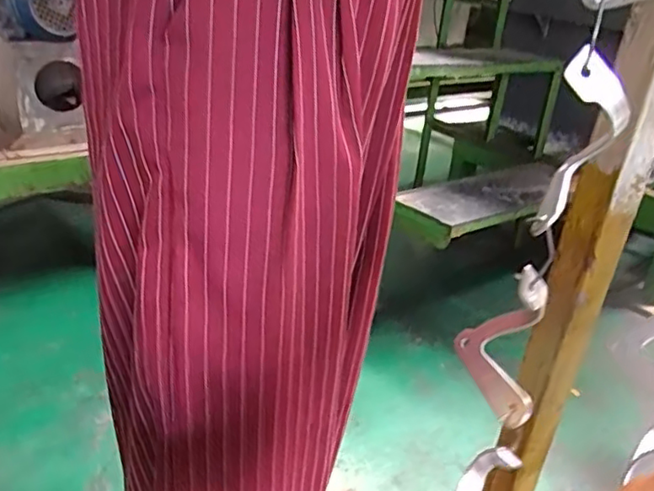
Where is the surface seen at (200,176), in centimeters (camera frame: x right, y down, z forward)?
(-7.5, -4.1, 36.2)

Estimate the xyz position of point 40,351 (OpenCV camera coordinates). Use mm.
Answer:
(-622, 229, 1331)

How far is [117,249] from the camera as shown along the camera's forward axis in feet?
1.365

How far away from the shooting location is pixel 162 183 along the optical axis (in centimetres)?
35.8

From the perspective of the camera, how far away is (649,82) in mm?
358

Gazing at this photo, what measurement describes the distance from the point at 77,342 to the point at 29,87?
617mm

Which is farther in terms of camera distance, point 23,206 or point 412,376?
point 23,206

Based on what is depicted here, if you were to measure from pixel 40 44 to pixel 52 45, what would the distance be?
0.025 m

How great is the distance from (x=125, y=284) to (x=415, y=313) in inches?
44.44

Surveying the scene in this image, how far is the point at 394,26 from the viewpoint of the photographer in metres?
0.427

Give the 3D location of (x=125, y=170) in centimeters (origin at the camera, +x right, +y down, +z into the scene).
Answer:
(-12.4, -4.6, 37.8)

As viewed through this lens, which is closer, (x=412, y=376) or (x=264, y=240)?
(x=264, y=240)

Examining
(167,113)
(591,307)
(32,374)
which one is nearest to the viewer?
(167,113)

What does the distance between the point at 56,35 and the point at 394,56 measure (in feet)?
3.606

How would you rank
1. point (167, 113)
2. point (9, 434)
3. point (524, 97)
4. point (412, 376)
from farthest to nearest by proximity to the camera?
point (524, 97) → point (412, 376) → point (9, 434) → point (167, 113)

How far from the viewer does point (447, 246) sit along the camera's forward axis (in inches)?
54.14

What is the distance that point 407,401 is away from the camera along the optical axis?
4.456 feet

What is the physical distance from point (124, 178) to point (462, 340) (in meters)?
0.244

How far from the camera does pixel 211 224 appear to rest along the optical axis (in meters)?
0.374

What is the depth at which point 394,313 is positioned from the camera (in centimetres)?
150.2

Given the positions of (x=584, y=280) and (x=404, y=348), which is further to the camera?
(x=404, y=348)

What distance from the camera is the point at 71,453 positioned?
1.077 meters

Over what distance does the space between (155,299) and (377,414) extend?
97.9cm
